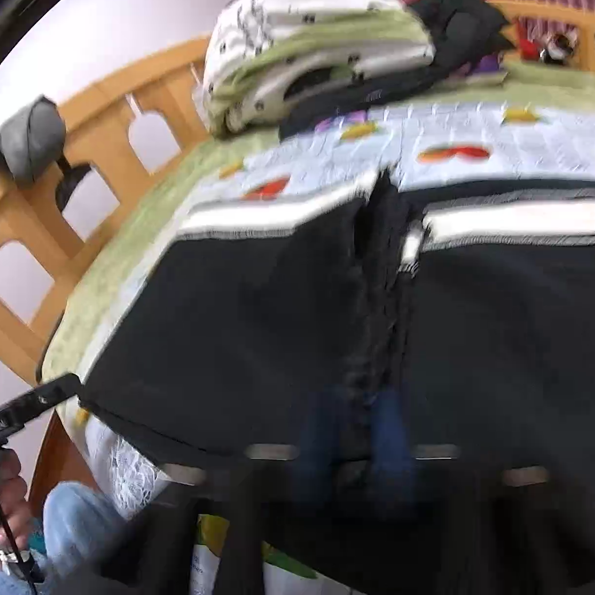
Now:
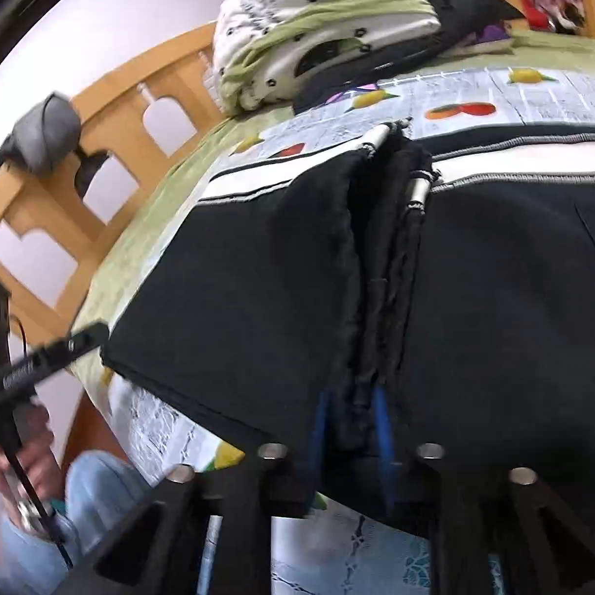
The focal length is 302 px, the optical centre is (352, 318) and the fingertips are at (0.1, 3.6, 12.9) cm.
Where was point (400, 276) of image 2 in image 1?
[390, 350]
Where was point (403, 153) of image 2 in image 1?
[391, 200]
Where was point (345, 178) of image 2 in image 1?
[333, 230]
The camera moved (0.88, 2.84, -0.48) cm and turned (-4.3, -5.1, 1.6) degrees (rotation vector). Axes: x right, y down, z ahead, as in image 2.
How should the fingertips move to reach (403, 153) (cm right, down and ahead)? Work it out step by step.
Same point in image 1: (391, 200)
Lens distortion: too large to triangulate
Depth by eye: about 18.7 cm
Right of the camera: about 3.5 cm
Down from the camera: about -11.6 cm
Offset = (right, down, depth) - fingertips = (3.5, -11.6, 18.7) - (0.1, 3.6, 12.9) = (3.4, -15.2, 5.8) cm
Would closing now pinch that exact spot? no
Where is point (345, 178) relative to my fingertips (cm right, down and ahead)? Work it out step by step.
Same point in image 1: (333, 230)
Lens distortion: too large to triangulate
Depth by eye: about 16.3 cm
Right of the camera: about -0.4 cm
Down from the camera: about -8.1 cm
Offset = (right, down, depth) - fingertips = (-0.4, -8.1, 16.3) - (0.1, 3.6, 12.9) = (-0.5, -11.7, 3.4) cm
Would closing now pinch that exact spot? no
